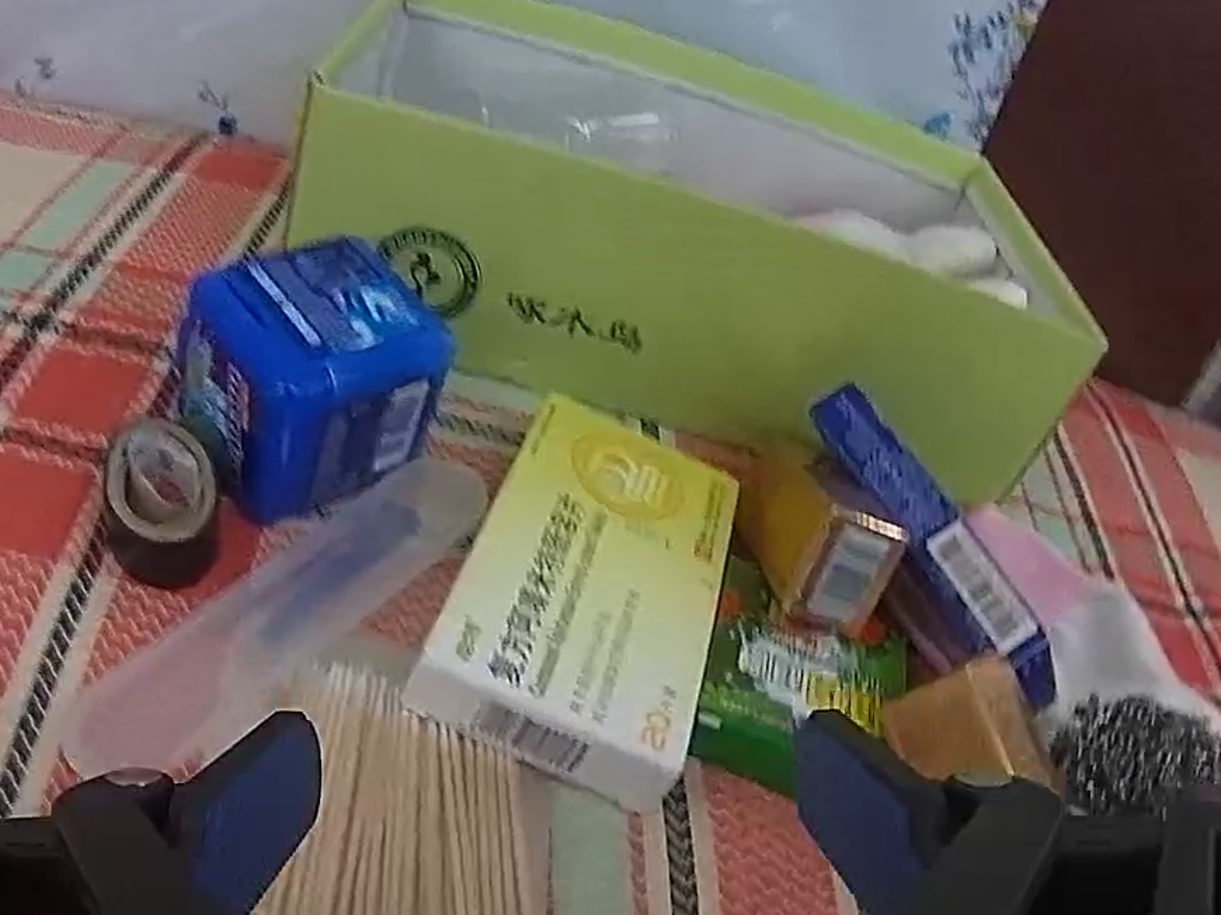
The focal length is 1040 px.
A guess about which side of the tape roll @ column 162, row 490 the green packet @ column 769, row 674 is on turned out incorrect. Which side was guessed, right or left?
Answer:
left
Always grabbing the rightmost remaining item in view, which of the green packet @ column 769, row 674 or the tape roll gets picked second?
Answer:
the tape roll
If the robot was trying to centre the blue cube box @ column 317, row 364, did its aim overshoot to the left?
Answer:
no
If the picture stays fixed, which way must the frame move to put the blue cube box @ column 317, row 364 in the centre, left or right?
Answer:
left
